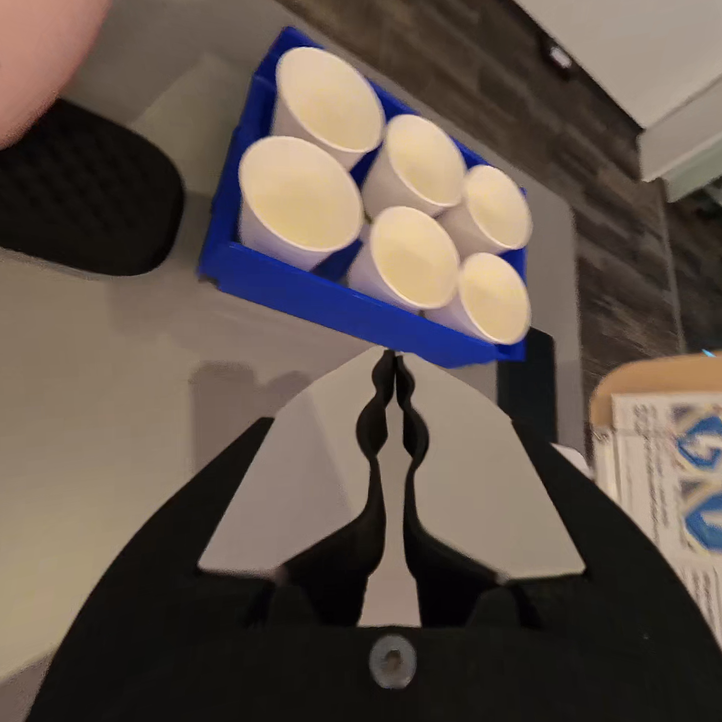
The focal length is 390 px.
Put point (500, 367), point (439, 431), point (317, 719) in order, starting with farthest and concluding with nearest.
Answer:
point (500, 367), point (439, 431), point (317, 719)

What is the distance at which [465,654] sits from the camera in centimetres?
4.6

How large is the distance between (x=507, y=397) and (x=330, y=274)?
0.900ft

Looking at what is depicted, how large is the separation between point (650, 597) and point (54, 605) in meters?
0.342

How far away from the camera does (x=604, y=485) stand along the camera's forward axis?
337 mm

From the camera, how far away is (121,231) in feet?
1.074

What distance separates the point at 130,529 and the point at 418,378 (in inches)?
11.12

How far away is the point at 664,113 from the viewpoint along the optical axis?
8.857 feet

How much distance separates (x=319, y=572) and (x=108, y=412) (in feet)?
0.983

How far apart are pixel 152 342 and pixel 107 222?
0.093 m

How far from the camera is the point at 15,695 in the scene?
24.5cm

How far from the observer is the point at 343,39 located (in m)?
1.596

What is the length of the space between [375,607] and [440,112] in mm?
1964

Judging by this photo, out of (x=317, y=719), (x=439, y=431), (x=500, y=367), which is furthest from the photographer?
(x=500, y=367)

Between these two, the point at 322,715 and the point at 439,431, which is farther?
the point at 439,431

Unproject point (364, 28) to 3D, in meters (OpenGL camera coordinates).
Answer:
(0.028, 1.314, -1.674)

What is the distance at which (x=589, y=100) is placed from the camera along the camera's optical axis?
260.1cm

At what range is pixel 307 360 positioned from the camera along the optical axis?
38.8cm

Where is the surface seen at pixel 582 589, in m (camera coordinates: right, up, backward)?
(0.034, -0.035, -0.056)

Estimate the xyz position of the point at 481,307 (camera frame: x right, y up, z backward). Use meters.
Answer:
(0.115, 0.048, -0.364)

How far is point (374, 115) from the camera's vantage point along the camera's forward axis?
35.4 cm
